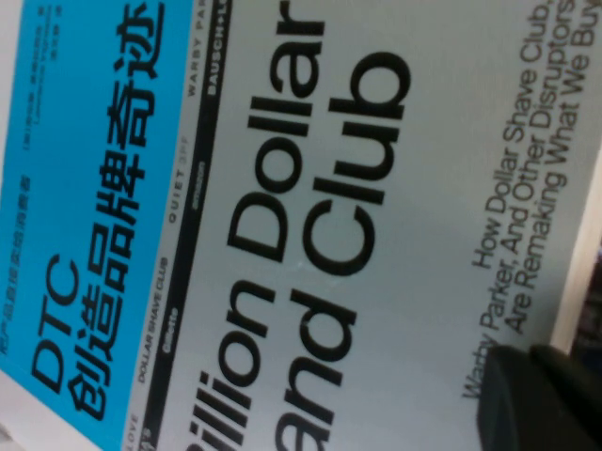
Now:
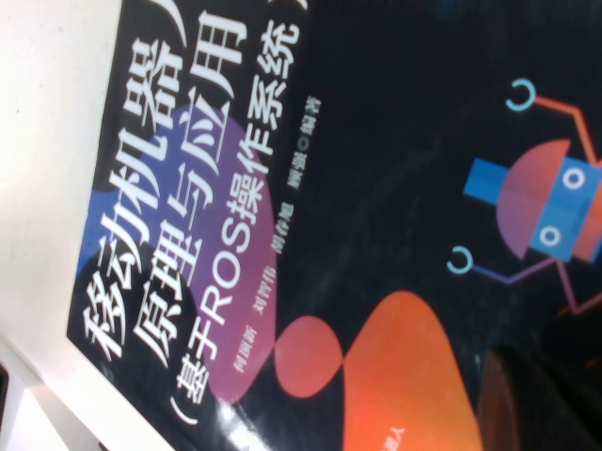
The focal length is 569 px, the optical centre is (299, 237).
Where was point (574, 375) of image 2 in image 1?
on the gripper
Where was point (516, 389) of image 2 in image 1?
on the gripper
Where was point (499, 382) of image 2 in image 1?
on the gripper
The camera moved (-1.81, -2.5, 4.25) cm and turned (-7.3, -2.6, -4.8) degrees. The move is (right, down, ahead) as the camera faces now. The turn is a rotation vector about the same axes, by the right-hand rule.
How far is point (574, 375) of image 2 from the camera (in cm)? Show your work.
Match in image 1: it moves with the camera, so can't triangulate
Estimated depth ≈ 10.2 cm
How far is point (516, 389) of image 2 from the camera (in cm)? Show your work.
Match in image 1: it moves with the camera, so can't triangulate
Estimated depth ≈ 9.7 cm
